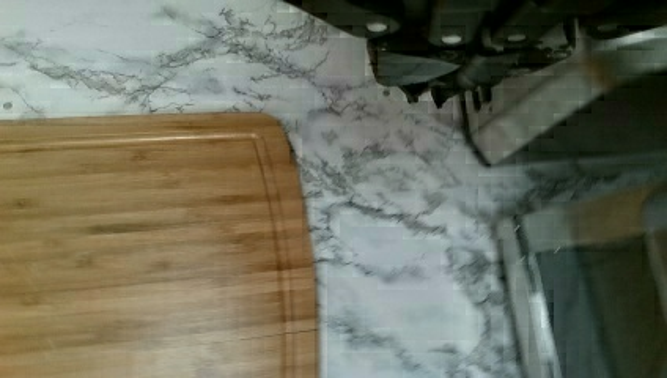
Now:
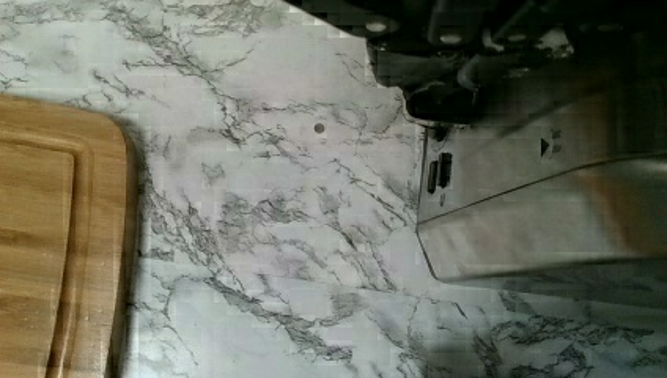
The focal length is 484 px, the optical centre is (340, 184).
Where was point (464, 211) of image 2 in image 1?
[509, 111]
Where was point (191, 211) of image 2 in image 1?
[324, 164]
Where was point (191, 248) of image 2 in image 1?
[331, 186]
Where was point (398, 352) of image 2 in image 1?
[473, 220]
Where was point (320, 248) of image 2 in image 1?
[409, 169]
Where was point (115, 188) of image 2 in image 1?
[285, 155]
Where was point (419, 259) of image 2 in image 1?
[468, 161]
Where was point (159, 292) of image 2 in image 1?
[320, 217]
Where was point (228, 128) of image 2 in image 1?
[330, 106]
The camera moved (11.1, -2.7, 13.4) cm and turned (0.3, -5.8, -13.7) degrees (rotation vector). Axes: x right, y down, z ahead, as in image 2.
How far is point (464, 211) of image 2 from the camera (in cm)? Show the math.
In image 1: (509, 111)
Lens distortion: small
Corrected for the turn = (509, 111) rotated by (-0.3, 5.8, 13.7) degrees = (579, 160)
Disparity in x = 579 - 464 = 115 px
Pixels from centre = 579 - 340 = 239 px
Depth = (focal length * move right - pixels from centre * move ahead) / disparity = (484 * 11.1 - 239 * 13.4) / 115 = (5372.4 - 3202.6) / 115 = 2169.8 / 115 = 18.9 cm
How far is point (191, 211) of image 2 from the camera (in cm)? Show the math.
In image 1: (324, 164)
Lens distortion: small
Corrected for the turn = (324, 164) rotated by (-0.3, 5.8, 13.7) degrees = (377, 169)
Disparity in x = 377 - 191 = 186 px
Pixels from centre = 377 - 340 = 37 px
Depth = (focal length * move right - pixels from centre * move ahead) / disparity = (484 * 11.1 - 37 * 13.4) / 186 = (5372.4 - 495.8) / 186 = 4876.6 / 186 = 26.2 cm
